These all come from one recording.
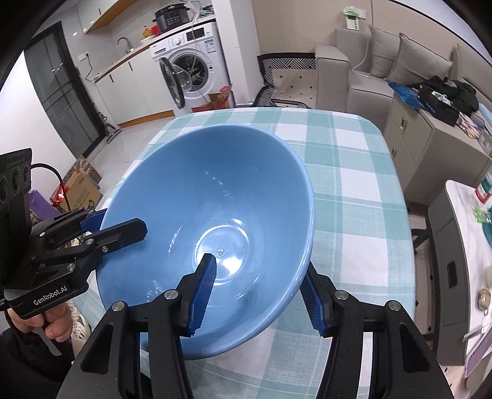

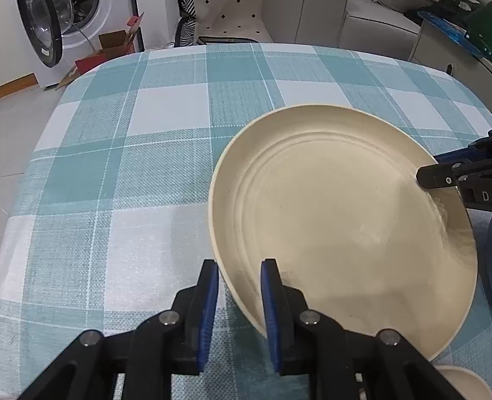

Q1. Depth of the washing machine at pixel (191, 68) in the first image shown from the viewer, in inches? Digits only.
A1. 42.6

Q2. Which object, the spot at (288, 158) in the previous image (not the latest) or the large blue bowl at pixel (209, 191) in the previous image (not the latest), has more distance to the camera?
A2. large blue bowl at pixel (209, 191) in the previous image (not the latest)

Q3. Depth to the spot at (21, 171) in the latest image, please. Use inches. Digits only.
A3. 29.4

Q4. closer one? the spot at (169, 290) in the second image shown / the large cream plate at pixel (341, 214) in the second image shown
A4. spot at (169, 290) in the second image shown

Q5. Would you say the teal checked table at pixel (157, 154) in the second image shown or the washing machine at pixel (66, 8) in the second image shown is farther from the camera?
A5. washing machine

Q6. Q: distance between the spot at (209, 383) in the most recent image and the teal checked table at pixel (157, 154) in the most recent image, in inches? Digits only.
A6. 6.7

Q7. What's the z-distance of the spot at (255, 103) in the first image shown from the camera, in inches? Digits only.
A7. 53.9

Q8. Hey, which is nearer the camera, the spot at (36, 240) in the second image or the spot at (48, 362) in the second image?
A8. spot at (48, 362) in the second image

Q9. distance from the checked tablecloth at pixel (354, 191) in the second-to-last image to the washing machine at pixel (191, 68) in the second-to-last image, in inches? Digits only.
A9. 59.0

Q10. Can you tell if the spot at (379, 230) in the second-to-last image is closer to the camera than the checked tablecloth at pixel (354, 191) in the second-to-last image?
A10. Yes.

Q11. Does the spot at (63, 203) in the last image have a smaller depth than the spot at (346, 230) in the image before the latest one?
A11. Yes.

